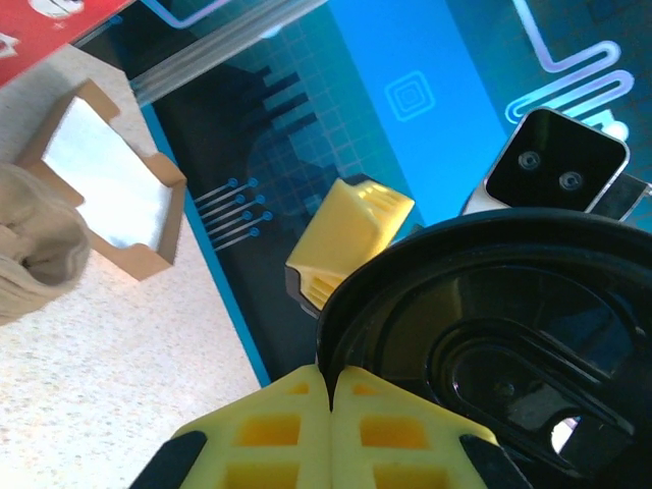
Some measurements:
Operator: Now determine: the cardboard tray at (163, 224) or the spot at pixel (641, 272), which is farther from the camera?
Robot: the cardboard tray at (163, 224)
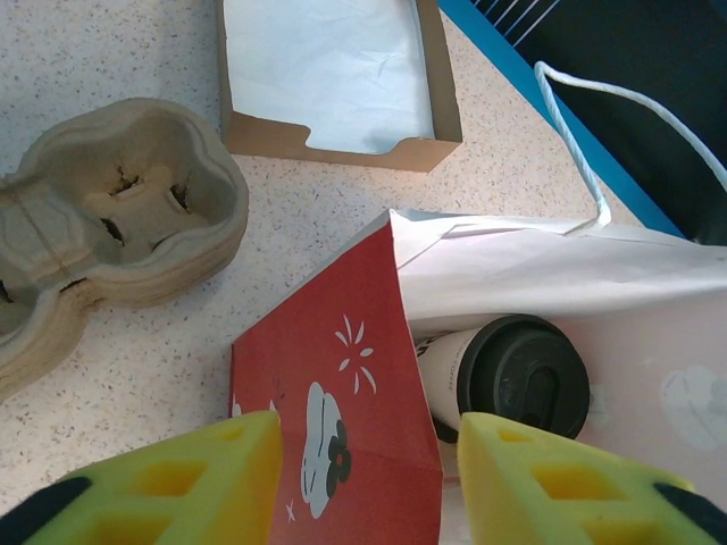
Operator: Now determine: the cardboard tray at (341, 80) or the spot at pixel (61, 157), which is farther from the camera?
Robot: the cardboard tray at (341, 80)
